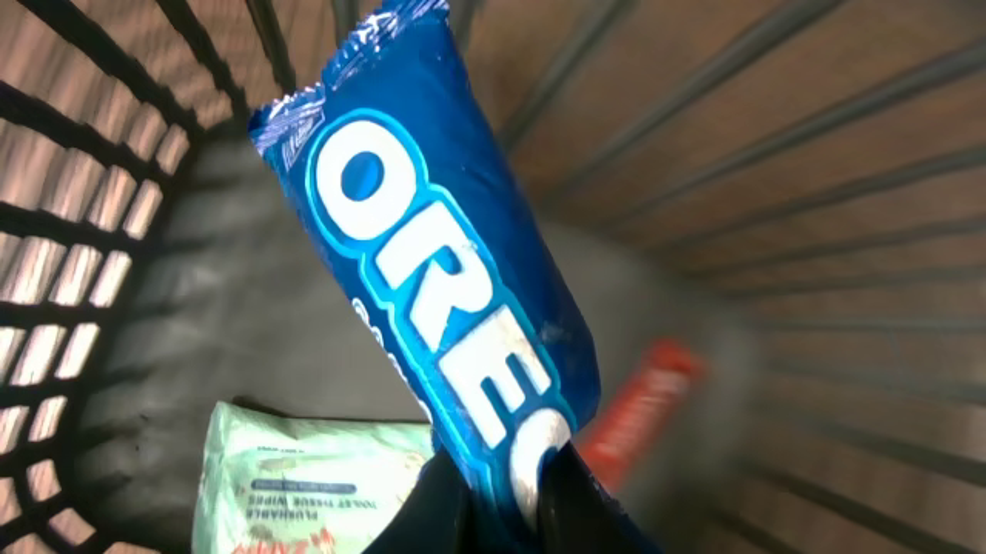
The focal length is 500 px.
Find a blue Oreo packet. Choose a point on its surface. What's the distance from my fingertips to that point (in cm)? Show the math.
Where the fingertips would meet: pixel (491, 454), depth ≈ 9.5 cm
Blue Oreo packet: pixel (375, 143), depth ≈ 7.1 cm
Forward = object depth - fingertip depth = 7.1 - 9.5 = -2.4 cm
Right of the fingertips ≈ -1.6 cm
Down from the fingertips ≈ -5.3 cm
Total distance = √(forward² + right² + down²) = √((-2.4)² + (-1.6)² + (-5.3)²) = 6.0 cm
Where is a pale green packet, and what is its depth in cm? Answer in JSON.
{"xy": [310, 479], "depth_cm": 24.8}
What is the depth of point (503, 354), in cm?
6.7
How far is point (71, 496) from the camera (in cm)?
23.3
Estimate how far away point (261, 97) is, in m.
0.25
